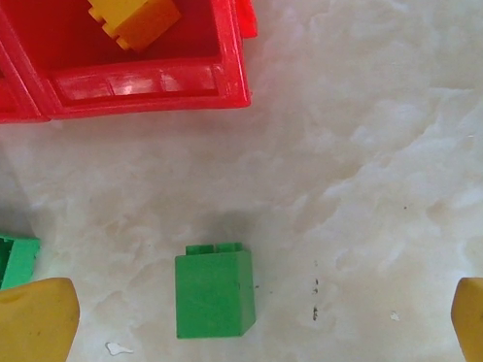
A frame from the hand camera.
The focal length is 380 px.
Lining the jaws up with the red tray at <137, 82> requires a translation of 0.067 m left and 0.019 m up.
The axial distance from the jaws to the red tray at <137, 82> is 0.130 m.
